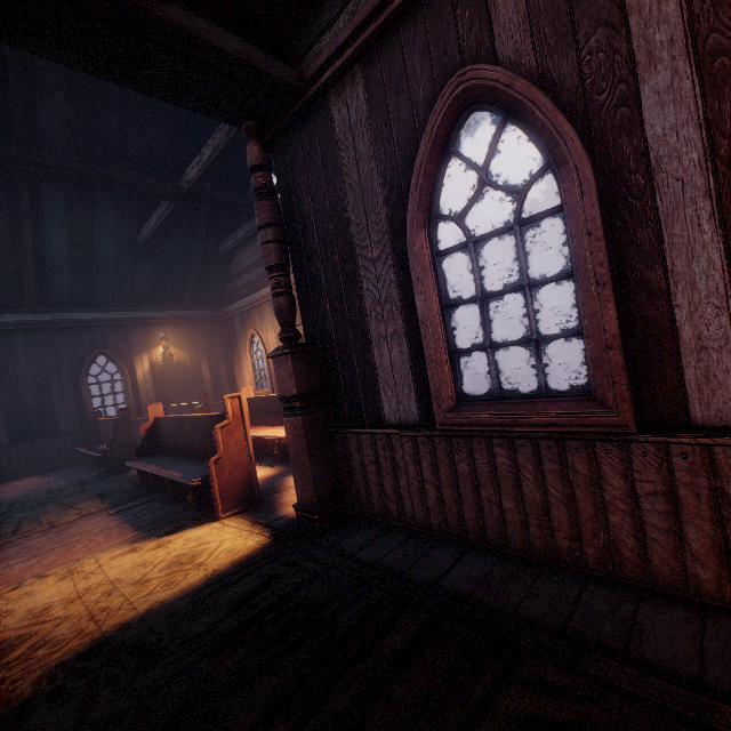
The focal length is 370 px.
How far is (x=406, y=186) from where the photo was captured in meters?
2.70

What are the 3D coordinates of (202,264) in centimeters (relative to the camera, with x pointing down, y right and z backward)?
(-332, -534, -1200)

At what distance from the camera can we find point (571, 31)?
189 cm

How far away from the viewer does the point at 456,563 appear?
2455mm

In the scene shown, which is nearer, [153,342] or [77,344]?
[77,344]

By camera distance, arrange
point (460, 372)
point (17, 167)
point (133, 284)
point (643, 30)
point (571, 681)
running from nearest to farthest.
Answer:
point (571, 681), point (643, 30), point (460, 372), point (17, 167), point (133, 284)

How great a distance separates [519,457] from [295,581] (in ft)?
5.63

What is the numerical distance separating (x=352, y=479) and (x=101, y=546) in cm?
278

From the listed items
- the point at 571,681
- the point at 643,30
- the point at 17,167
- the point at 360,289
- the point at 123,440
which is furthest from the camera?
the point at 123,440

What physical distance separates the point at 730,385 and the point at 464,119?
2.08m

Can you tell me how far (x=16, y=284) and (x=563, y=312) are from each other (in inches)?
2599

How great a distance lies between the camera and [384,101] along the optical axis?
8.98 ft

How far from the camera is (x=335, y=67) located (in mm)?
2902

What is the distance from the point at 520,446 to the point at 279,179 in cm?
335

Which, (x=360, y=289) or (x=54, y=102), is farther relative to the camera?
(x=54, y=102)

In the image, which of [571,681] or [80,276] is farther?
[80,276]

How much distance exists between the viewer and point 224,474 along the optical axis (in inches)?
157

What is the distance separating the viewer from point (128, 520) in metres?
4.50

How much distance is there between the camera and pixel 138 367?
37.1 feet

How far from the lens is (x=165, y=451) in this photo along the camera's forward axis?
598cm

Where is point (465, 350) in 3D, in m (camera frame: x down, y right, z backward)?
(-0.11, 0.69, -2.54)

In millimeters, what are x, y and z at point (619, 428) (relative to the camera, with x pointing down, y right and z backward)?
(330, 1324, -1904)

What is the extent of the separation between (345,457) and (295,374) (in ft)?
3.11
